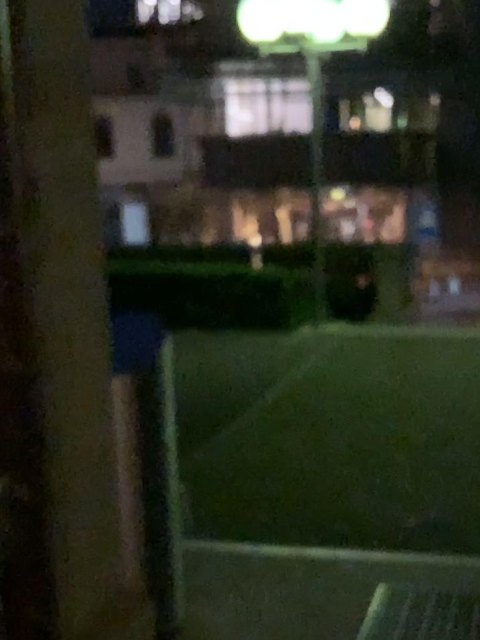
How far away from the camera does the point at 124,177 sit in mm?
3133

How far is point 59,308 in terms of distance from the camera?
2.77m

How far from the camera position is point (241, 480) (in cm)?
485

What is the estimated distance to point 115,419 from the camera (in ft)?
10.4

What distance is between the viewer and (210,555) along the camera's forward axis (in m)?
4.28

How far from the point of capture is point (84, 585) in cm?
292

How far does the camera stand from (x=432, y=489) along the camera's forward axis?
447cm

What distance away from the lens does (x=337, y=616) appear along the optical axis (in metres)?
3.64
